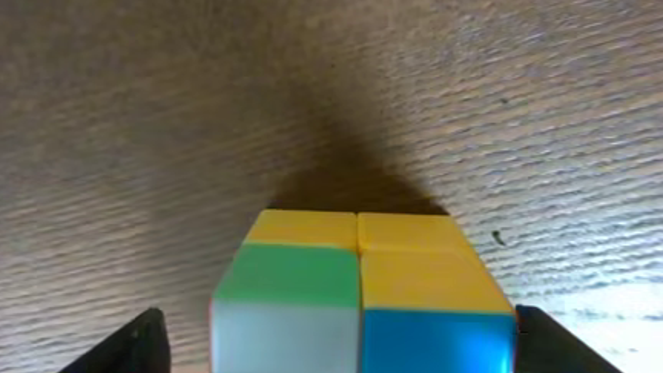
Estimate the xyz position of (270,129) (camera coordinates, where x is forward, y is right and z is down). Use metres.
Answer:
(0.124, -0.015, -0.014)

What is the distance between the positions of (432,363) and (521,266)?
0.059m

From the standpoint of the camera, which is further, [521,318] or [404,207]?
[404,207]

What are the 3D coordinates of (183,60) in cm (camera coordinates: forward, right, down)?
(12.1, -3.7, -3.1)

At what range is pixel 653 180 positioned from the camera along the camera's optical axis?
0.401ft

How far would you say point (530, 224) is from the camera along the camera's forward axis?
127mm

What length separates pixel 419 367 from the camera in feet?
0.265

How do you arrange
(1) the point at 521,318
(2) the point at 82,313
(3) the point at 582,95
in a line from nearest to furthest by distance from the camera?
1. (1) the point at 521,318
2. (3) the point at 582,95
3. (2) the point at 82,313

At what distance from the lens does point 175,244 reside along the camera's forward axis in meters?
0.133

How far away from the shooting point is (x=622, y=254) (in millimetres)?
127

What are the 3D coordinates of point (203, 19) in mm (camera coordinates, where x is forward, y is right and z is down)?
(118, -31, -41)

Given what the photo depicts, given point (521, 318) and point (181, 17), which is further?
point (181, 17)

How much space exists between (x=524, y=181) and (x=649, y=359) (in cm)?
6.0

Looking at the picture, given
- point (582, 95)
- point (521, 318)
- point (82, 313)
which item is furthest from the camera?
point (82, 313)

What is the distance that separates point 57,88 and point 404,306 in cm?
10.2

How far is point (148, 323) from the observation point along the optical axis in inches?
3.44

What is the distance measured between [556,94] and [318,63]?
0.058 m

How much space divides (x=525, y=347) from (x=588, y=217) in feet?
0.177

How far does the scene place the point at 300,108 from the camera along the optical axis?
12.2 cm

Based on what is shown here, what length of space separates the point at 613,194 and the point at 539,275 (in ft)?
0.089

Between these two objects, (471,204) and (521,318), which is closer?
(521,318)

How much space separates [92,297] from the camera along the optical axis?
138 mm

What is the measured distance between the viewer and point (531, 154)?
4.81 inches
